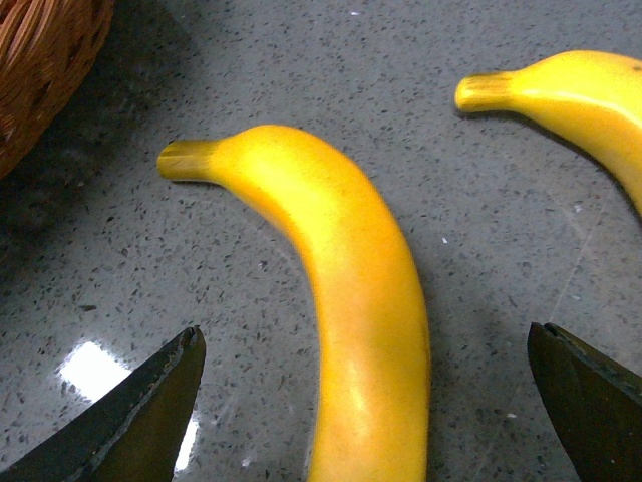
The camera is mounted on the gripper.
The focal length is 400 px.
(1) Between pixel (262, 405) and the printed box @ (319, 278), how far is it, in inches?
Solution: I don't see the printed box anywhere in the frame.
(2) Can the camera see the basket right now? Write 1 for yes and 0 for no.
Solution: 1
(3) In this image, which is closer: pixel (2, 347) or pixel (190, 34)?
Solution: Pixel (2, 347)
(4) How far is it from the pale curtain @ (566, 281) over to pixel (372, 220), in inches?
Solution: I can't spot any pale curtain.
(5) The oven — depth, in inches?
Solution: I can't spot any oven.
